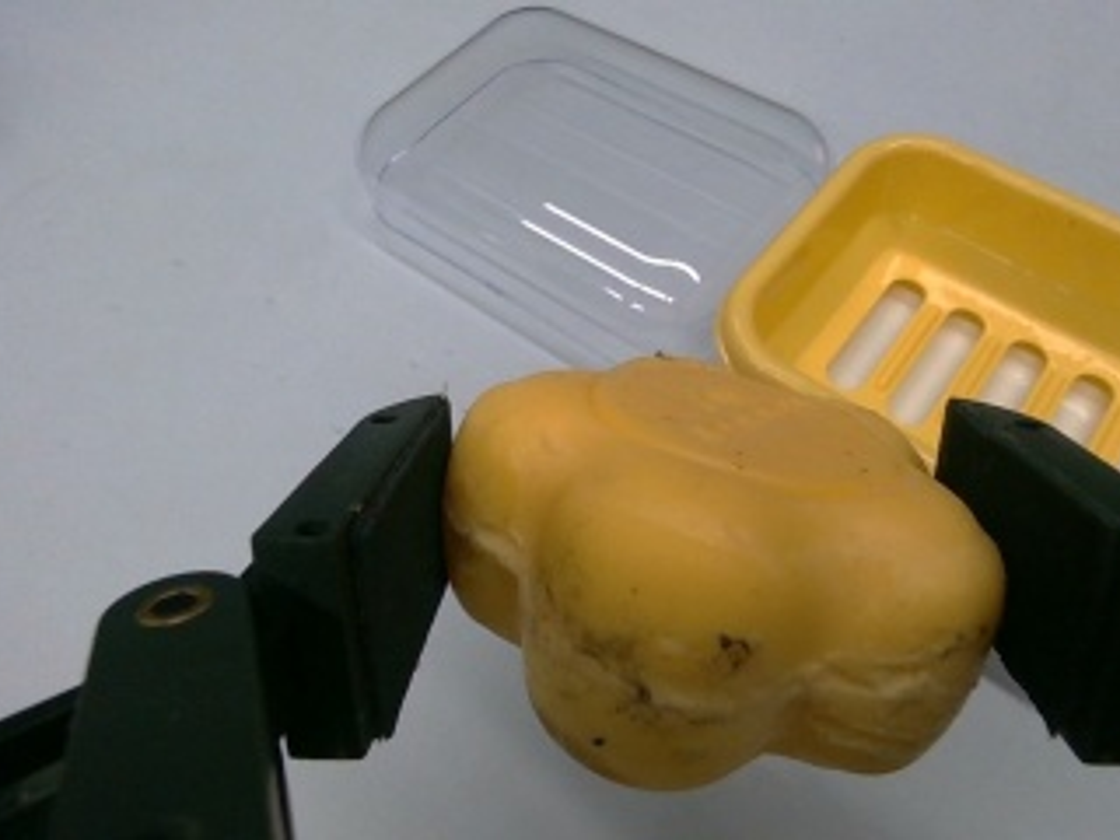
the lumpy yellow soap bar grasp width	0.059 meters
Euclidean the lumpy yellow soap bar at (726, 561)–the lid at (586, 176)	0.203 meters
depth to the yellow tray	0.208 meters
